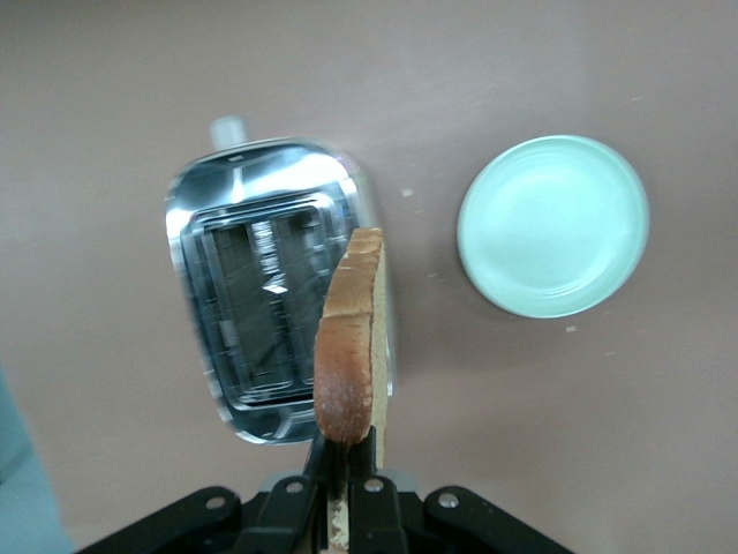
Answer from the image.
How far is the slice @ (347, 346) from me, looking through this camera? 5.7 inches or so.
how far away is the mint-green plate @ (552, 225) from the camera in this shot 19.7 inches or so.
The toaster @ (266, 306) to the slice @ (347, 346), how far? Estimated: 8.8 inches.
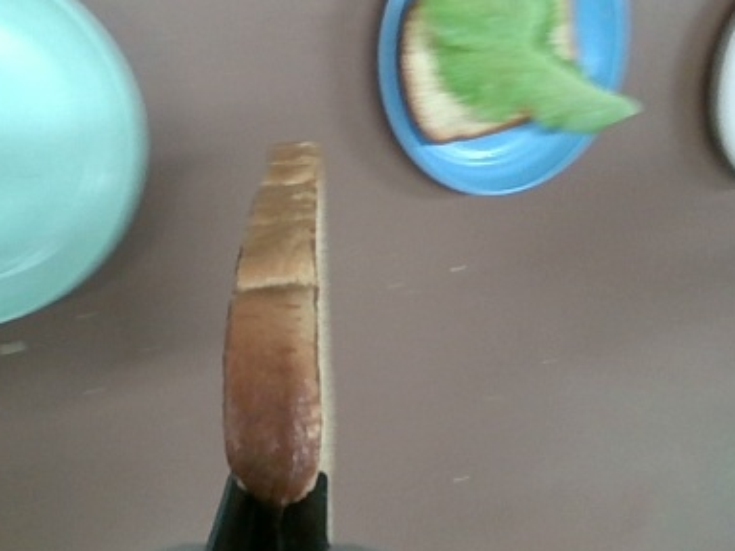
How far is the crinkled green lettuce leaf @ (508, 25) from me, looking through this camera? 18.7 inches or so.
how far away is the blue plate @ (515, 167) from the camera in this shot 21.5 inches or so.
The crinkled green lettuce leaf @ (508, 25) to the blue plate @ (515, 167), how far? Estimated: 4.4 inches.
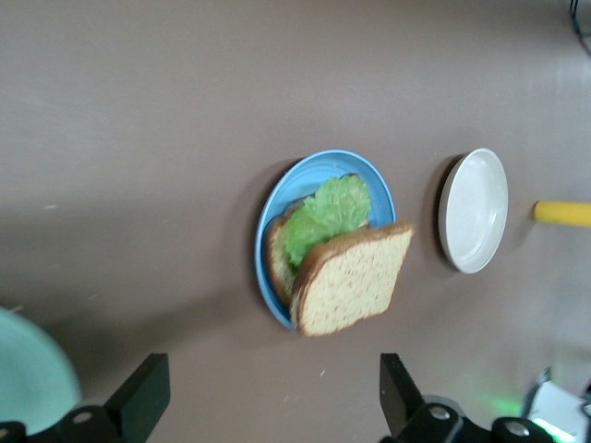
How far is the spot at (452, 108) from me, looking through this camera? 21.3 inches or so.
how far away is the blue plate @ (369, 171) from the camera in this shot 16.1 inches or so.
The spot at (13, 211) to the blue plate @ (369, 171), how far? Estimated: 12.9 inches.
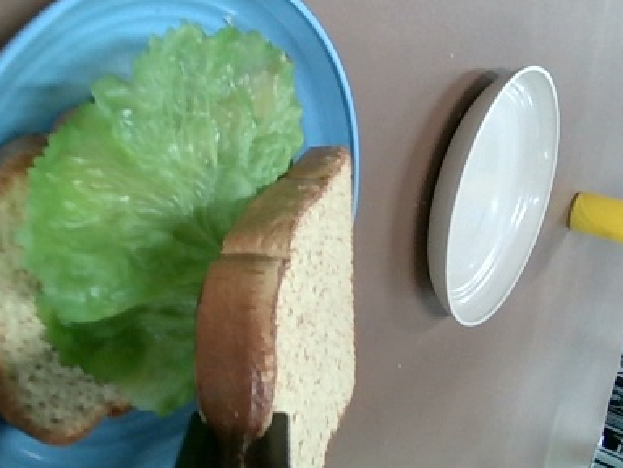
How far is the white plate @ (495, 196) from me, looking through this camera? 20.5 inches or so.
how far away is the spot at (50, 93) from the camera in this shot 7.3 inches or so.
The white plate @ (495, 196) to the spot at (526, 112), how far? Estimated: 2.8 inches.
